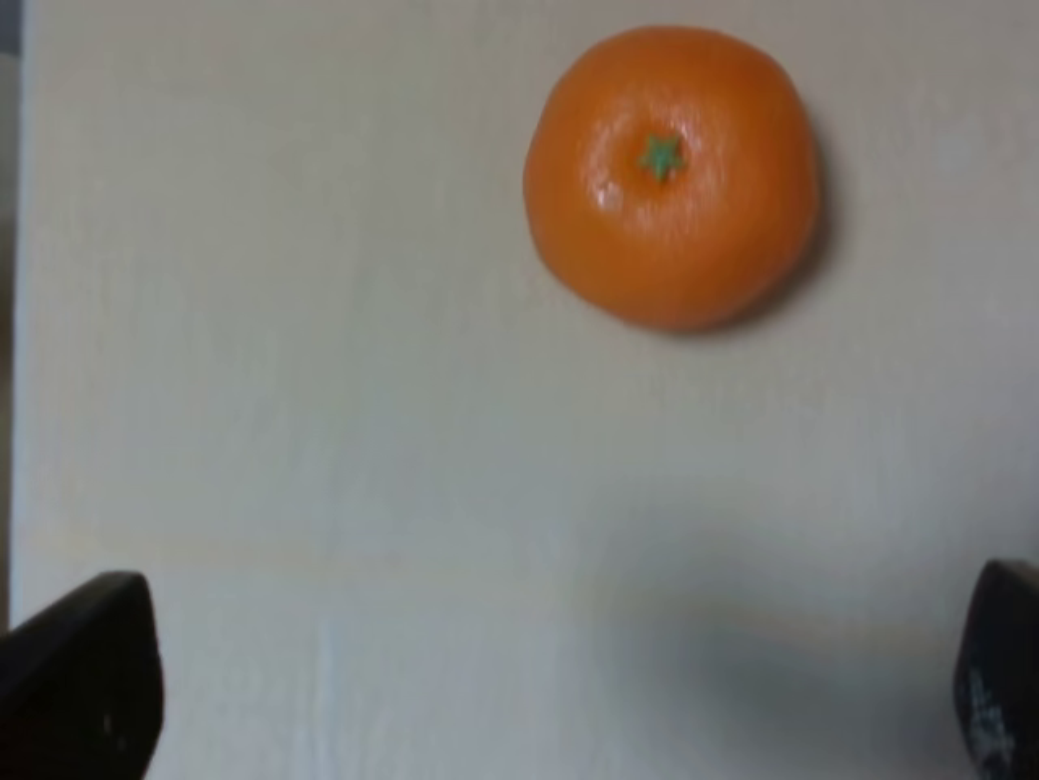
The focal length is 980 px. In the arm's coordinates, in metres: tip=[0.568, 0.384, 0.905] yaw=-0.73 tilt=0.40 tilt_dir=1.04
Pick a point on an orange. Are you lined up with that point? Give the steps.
Orange: at (672, 169)
Where the gripper would land: (586, 488)
Offset right in the picture: about 0.023 m
Offset up in the picture: about 0.082 m
Picture right, in the arm's axes = (cos(yaw), sin(yaw)) = (cos(-0.73), sin(-0.73)) = (0.745, -0.667)
Picture up, in the arm's axes = (-sin(yaw), cos(yaw)) = (0.667, 0.745)
Move = offset right * picture right + offset up * picture up = 0.023 * (0.745, -0.667) + 0.082 * (0.667, 0.745) = (0.072, 0.046) m
New position = tip + move = (0.568, 0.384) + (0.072, 0.046) = (0.640, 0.430) m
Distance to move = sqrt(0.072^2 + 0.046^2) = 0.085 m
Lined up (within 0.02 m)? 0.085 >= 0.02, so no
